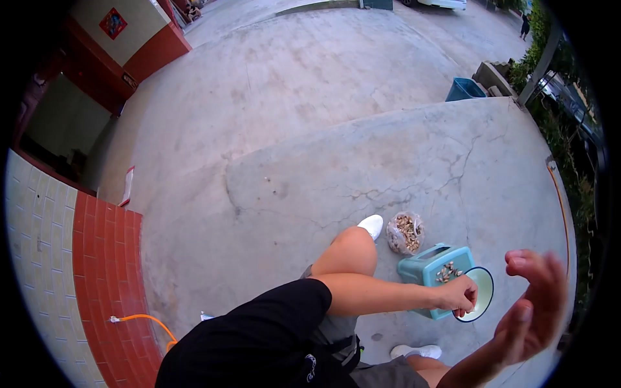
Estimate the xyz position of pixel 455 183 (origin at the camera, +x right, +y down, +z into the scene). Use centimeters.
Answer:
(81.7, -5.9, 88.2)

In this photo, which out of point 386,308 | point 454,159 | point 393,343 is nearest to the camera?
point 386,308

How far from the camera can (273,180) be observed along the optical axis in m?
1.11

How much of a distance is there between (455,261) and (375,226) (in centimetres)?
40.2

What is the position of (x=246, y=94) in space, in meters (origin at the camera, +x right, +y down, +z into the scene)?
(-0.641, -1.037, 1.826)

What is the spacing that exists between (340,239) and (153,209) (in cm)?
169.0

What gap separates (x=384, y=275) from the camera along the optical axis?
79.5 cm

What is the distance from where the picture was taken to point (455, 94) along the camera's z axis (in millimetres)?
1232

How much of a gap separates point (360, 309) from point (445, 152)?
3.470ft

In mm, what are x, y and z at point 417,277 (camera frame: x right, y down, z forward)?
(391, 297, 589)

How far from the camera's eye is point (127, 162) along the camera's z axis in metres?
1.78

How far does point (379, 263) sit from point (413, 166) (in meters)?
0.55

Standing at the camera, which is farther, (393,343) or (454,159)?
(454,159)

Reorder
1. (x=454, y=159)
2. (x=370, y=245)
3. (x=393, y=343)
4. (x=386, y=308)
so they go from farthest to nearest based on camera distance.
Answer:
1. (x=454, y=159)
2. (x=393, y=343)
3. (x=370, y=245)
4. (x=386, y=308)

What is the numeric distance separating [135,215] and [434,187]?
2.21 metres

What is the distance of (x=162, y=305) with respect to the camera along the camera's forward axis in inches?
39.10

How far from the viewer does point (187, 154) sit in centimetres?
156.1

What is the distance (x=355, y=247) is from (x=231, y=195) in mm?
929

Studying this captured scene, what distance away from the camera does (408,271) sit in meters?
0.67

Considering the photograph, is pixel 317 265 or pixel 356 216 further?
pixel 356 216

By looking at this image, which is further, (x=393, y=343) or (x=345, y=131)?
(x=345, y=131)

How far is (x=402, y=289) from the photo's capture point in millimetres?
306

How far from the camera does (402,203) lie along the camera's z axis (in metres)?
0.91
